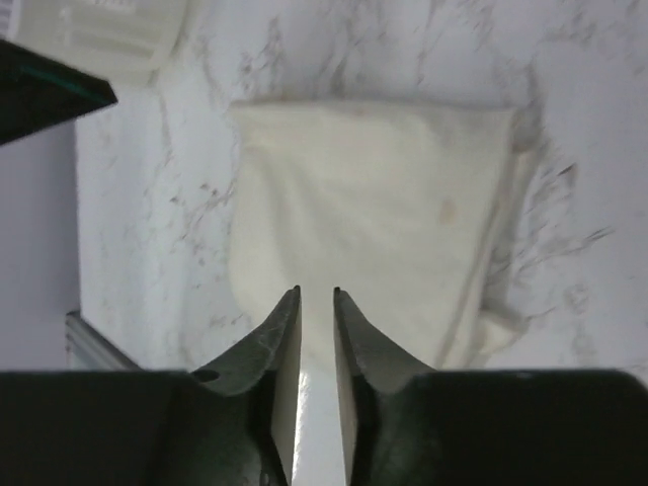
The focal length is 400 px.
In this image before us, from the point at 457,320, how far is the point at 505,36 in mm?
187

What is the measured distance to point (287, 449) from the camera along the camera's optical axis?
0.085 meters

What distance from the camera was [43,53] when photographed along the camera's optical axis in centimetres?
34.8

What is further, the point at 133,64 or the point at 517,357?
the point at 133,64

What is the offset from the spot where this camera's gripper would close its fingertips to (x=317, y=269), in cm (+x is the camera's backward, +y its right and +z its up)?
(-17.7, -0.2, 0.0)

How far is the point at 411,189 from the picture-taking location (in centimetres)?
27.1

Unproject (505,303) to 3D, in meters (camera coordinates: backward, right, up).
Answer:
(-0.271, 0.126, -0.041)

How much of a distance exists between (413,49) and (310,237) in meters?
0.161

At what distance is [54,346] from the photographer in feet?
2.544

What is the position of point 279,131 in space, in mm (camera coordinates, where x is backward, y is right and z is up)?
(-322, -34, 92)

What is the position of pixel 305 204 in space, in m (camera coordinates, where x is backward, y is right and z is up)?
(-0.324, -0.014, 0.033)

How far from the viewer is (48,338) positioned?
2.500 ft

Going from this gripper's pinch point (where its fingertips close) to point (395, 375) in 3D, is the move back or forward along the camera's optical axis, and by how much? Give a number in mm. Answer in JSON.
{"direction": "back", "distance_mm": 76}

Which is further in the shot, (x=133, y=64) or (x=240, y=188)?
(x=133, y=64)

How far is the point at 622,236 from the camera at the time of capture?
227 millimetres

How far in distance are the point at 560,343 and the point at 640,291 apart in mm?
55

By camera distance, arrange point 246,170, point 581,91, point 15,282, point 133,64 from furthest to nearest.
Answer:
point 15,282, point 133,64, point 246,170, point 581,91

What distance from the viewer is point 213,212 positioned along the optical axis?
1.473ft

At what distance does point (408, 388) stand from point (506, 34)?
0.278 m

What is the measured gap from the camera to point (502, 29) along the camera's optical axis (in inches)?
9.80

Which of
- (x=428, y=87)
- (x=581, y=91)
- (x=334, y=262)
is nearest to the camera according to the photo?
(x=581, y=91)

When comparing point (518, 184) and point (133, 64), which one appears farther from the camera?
point (133, 64)

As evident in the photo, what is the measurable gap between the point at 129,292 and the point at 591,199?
1.945 ft

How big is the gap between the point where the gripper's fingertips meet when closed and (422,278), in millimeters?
146

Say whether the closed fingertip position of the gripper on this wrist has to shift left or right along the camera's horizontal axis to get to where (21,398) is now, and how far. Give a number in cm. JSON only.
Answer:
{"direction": "left", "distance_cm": 2.3}

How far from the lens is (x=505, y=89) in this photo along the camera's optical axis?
0.829 feet

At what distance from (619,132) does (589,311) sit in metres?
0.107
